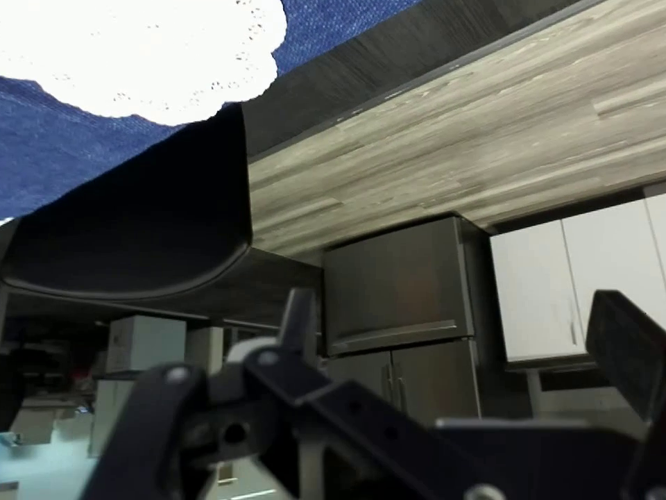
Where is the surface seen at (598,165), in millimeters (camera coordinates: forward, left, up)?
(2387, -1268, 403)

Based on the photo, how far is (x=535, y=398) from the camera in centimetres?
308.4

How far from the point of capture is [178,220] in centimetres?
85.1

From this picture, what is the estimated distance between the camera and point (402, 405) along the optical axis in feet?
9.085

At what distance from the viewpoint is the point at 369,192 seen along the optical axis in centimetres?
257.0

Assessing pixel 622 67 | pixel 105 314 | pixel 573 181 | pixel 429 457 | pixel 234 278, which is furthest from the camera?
pixel 105 314

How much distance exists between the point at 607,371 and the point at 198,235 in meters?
0.761

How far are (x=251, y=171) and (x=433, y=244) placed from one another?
1.168 meters

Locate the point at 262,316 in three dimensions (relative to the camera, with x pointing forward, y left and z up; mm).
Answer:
(4885, 667, -632)

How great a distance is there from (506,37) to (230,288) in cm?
290.7

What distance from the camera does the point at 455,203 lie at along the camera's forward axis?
276.6 centimetres

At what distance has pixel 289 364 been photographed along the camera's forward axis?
11.4 cm

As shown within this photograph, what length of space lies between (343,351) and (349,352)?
4.3 cm

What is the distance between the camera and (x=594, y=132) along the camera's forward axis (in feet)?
6.857

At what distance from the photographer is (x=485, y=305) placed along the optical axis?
2.835m

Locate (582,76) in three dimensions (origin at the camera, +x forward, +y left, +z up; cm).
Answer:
(173.1, -86.3, 60.2)

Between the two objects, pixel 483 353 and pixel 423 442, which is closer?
pixel 423 442

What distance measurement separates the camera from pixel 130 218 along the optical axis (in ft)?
2.848

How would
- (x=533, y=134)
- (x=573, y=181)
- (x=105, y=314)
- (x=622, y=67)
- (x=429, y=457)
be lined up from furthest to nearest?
(x=105, y=314) > (x=573, y=181) > (x=533, y=134) > (x=622, y=67) > (x=429, y=457)

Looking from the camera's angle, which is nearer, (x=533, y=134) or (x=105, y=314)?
(x=533, y=134)

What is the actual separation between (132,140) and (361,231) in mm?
2590

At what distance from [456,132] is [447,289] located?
1018 millimetres

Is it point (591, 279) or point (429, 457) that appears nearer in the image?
point (429, 457)
